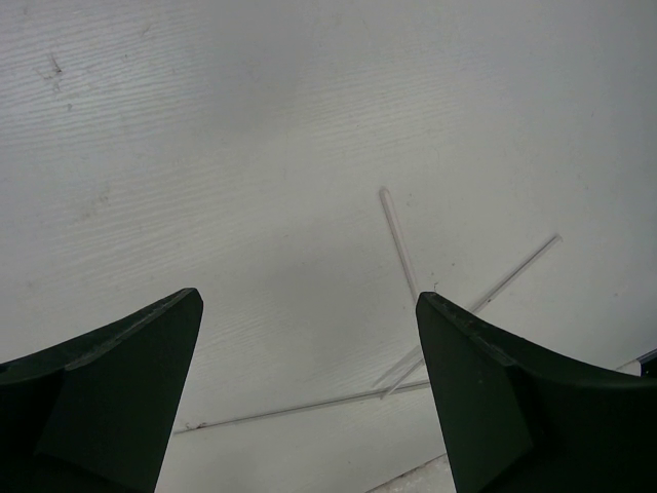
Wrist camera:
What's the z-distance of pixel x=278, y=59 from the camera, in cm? approx. 28.2 cm
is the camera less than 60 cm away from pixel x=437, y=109 yes
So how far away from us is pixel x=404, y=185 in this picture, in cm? approx. 33.0 cm
